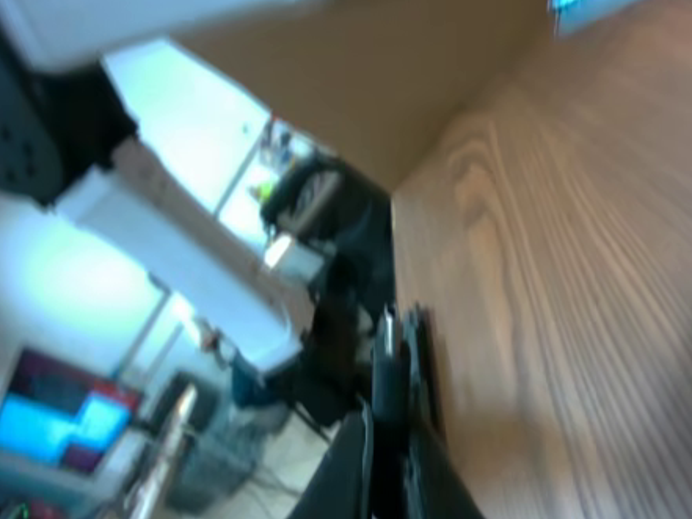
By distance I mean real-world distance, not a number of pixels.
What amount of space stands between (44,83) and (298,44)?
528 millimetres

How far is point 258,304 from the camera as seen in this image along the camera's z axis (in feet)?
1.266

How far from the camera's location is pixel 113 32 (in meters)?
0.269

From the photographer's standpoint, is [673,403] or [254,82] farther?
[254,82]

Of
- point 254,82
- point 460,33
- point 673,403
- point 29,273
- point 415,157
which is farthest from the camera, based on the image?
point 29,273

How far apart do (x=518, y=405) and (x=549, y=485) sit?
7.0cm

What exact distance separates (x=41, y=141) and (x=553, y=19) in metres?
0.645

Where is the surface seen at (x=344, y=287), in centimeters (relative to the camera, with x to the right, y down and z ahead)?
(0.0, 12.7, 230.9)

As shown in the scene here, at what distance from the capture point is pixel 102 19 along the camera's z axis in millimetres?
267

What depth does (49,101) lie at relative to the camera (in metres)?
0.299

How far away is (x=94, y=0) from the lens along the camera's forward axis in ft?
0.864

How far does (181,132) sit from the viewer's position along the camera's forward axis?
222.3cm

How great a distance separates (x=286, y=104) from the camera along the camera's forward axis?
827 millimetres

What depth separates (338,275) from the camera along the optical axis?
2.297m

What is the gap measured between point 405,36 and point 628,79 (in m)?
0.383

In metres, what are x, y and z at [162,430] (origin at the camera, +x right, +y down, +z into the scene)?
(-0.572, 0.539, 1.661)

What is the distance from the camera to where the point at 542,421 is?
35.4cm

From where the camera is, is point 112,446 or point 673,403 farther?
point 112,446

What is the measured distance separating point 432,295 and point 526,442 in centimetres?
25.6

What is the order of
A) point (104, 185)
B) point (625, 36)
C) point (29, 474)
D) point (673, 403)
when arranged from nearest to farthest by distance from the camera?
point (673, 403)
point (104, 185)
point (625, 36)
point (29, 474)

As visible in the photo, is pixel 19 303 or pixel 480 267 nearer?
pixel 480 267

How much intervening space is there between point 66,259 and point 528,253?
2546 mm

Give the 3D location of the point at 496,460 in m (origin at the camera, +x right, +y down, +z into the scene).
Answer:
(0.114, 0.152, 0.376)
